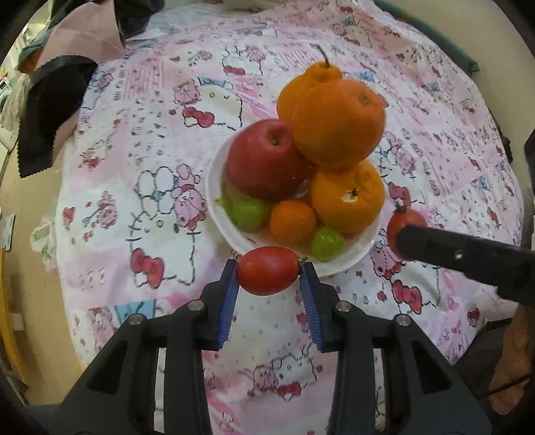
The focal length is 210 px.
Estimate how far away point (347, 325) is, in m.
0.07
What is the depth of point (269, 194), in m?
0.20
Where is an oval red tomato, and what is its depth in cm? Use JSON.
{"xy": [268, 270], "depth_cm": 10.5}
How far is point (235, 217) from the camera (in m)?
0.19
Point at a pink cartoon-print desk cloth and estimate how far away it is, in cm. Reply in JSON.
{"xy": [140, 141], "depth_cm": 22.7}
